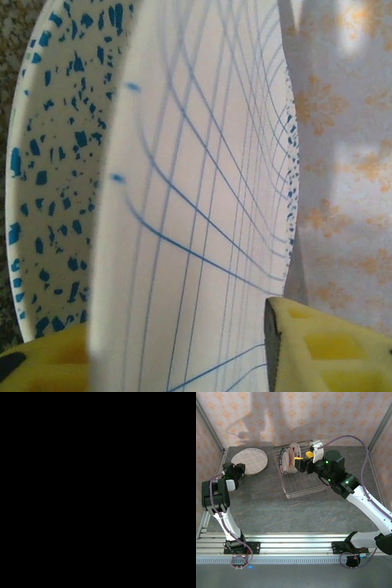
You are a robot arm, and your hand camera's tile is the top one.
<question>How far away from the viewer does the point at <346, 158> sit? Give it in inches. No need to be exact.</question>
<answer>13 in</answer>
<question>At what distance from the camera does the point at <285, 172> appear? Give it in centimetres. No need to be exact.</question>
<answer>26 cm</answer>
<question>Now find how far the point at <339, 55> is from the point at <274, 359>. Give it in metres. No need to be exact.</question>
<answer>0.28 m</answer>
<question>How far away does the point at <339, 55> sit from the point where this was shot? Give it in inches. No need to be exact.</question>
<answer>11 in</answer>
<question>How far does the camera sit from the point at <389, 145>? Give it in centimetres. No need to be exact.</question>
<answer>30 cm</answer>
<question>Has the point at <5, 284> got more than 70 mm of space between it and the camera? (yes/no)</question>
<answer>Yes</answer>
